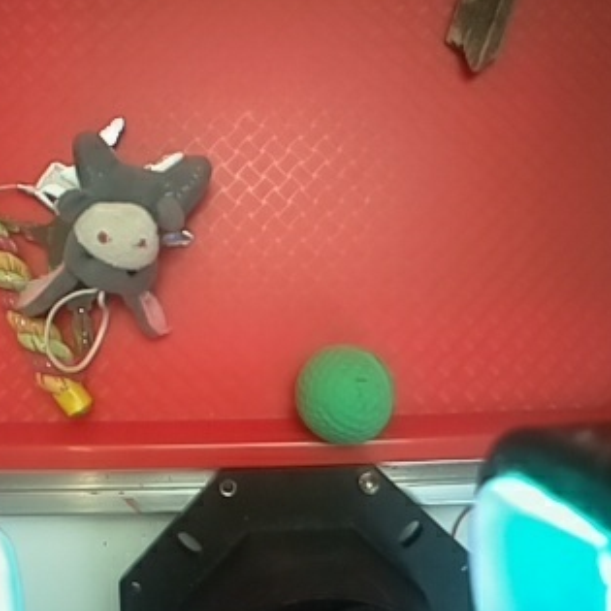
the green ball near (344, 390) width (real) (metres) ... 0.040
